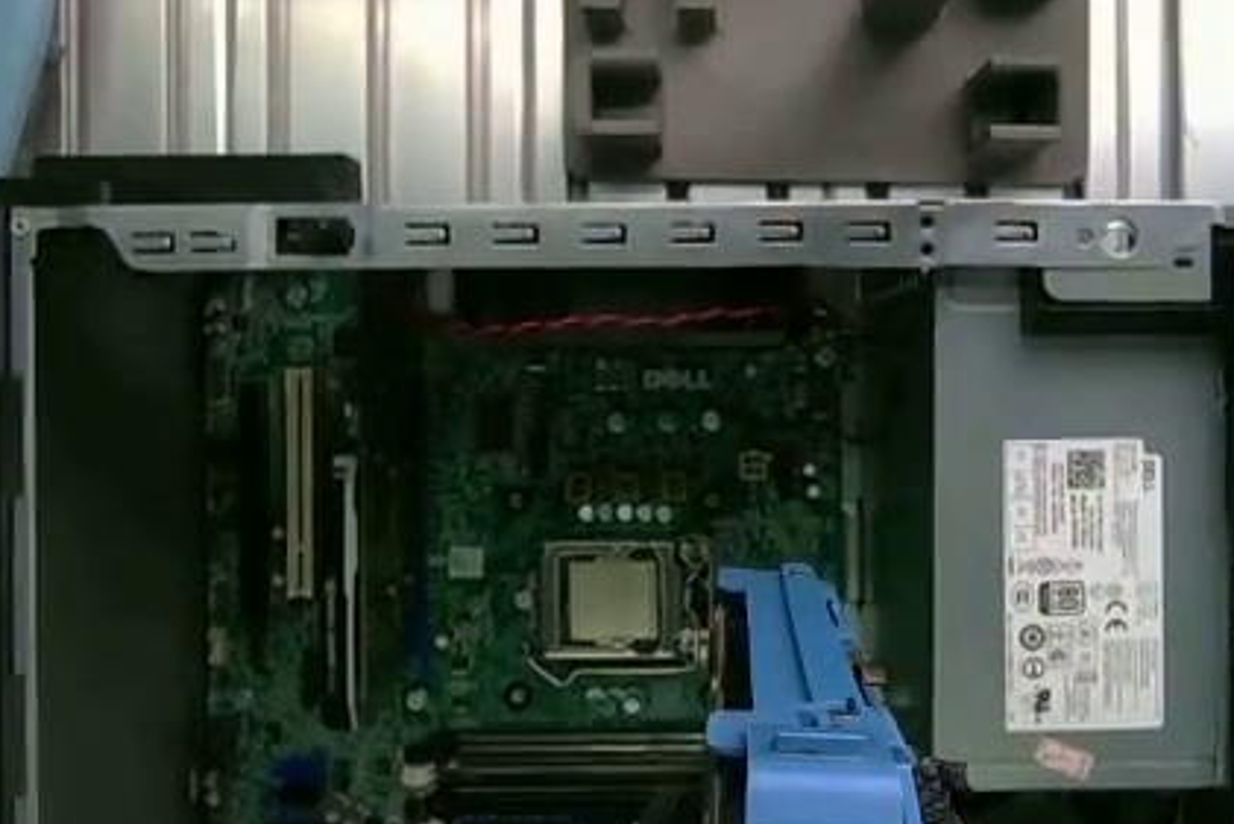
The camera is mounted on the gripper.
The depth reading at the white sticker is 12 inches.
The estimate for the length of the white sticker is 3 inches.
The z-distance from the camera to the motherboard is 17 inches.
